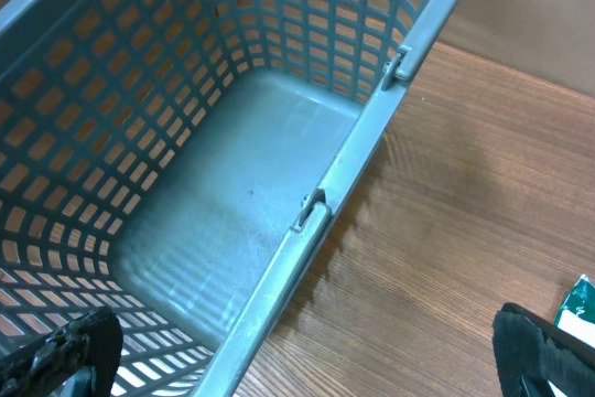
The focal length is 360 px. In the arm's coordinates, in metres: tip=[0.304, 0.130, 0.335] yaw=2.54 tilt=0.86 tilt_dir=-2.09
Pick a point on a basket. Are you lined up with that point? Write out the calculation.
Basket: at (171, 121)
Where the gripper would land if lowered straight down: (336, 343)
Gap right in the picture ≈ -0.195 m
Gap up in the picture ≈ 0.252 m
Picture right, in the arm's axes = (cos(yaw), sin(yaw)) = (cos(2.54), sin(2.54)) = (-0.824, 0.566)
Picture up, in the arm's axes = (-sin(yaw), cos(yaw)) = (-0.566, -0.824)
Move = gap right * picture right + gap up * picture up = -0.195 * (-0.824, 0.566) + 0.252 * (-0.566, -0.824) = (0.018, -0.318) m
Target = tip + move = (0.304, 0.130) + (0.018, -0.318) = (0.322, -0.188) m
Distance to move = sqrt(0.018^2 + (-0.318)^2) = 0.319 m
Lined up (within 0.02 m)? 0.319 >= 0.02, so no
